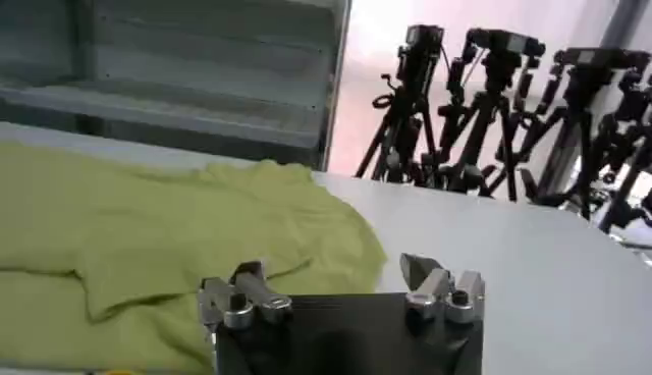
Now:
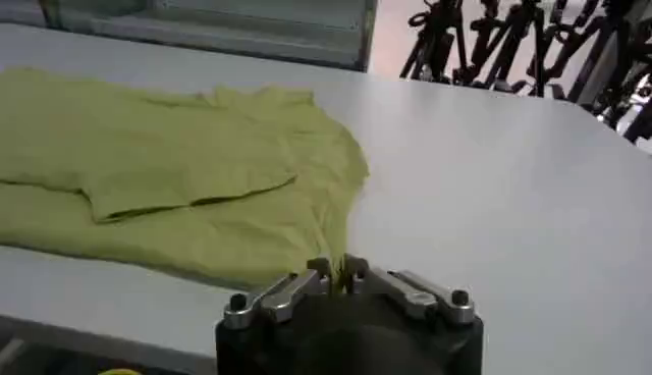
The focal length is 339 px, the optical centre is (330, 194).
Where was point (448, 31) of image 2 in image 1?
[416, 116]
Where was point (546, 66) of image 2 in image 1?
[514, 151]
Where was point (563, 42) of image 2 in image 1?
[527, 128]
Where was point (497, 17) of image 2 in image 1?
[464, 104]
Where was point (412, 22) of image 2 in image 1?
[376, 104]
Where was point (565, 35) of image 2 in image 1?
[529, 121]
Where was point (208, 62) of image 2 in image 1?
[107, 157]
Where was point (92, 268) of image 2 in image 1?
out of view
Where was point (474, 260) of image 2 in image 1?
out of view
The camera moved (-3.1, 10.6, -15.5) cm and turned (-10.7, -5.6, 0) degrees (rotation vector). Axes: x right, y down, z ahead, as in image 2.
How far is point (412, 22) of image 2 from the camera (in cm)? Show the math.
Match in image 1: (376, 104)
Lens distortion: small
With the camera's turn undone = (376, 104) rotated by (10.7, 5.6, 0) degrees = (415, 29)
Disparity in y = 29 - 22 = 7 px, too small to triangulate
Depth ≈ 126.7 cm
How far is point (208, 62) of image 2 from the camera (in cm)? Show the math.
Match in image 1: (107, 157)
Lens distortion: small
With the camera's turn undone = (107, 157) rotated by (10.7, 5.6, 0) degrees = (145, 95)
Disparity in x = 145 - 208 = -63 px
Pixels from centre = 145 - 330 = -185 px
Depth = (focal length × move right - pixels from centre × move ahead) / disparity = (339 × (-3.1) - (-185) × (-15.5)) / (-63) = (-1050.9 - 2867.5) / (-63) = -3918.4 / (-63) = 62.2 cm
